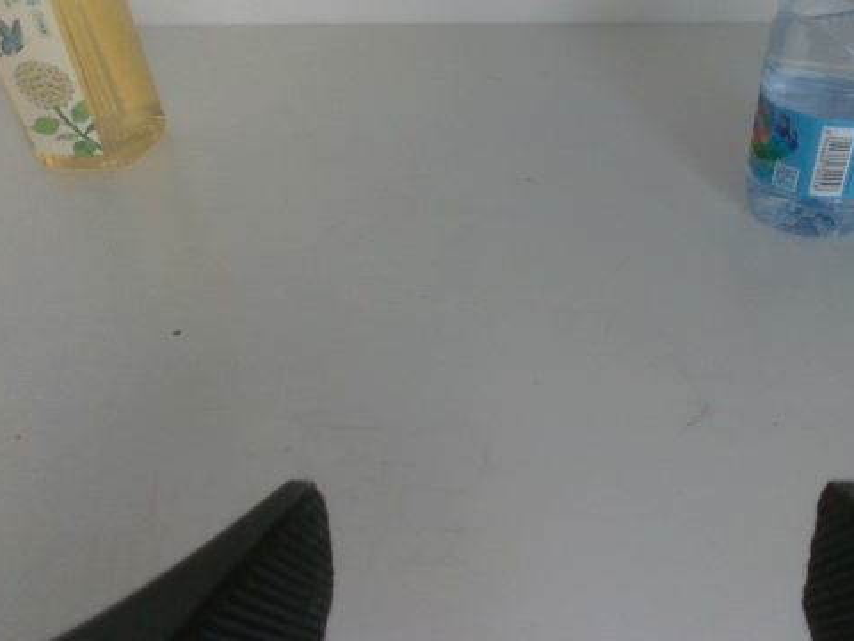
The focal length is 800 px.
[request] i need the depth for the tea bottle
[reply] 40.6 centimetres.
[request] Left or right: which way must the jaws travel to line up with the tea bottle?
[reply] Left.
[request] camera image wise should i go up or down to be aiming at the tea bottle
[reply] Up.
